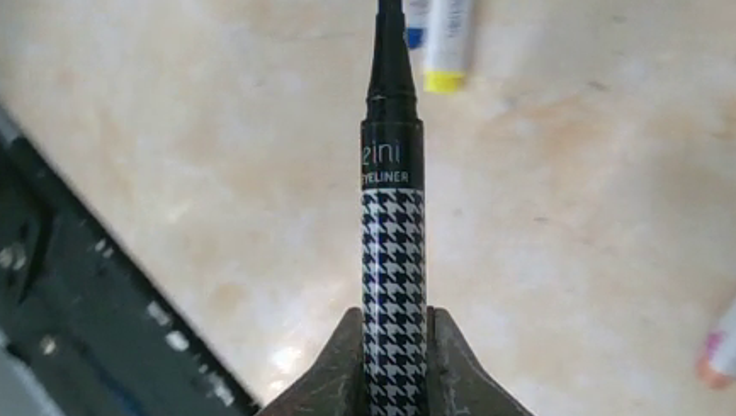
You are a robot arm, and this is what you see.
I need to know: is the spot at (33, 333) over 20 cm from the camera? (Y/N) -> Y.
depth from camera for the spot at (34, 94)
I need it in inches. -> ~14.8 in.
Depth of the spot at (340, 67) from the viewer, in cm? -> ~25.2 cm.
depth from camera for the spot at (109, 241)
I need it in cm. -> ~36.1 cm.
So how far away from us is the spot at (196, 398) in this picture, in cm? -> ~33.7 cm.
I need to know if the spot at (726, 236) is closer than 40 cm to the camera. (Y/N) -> Y.
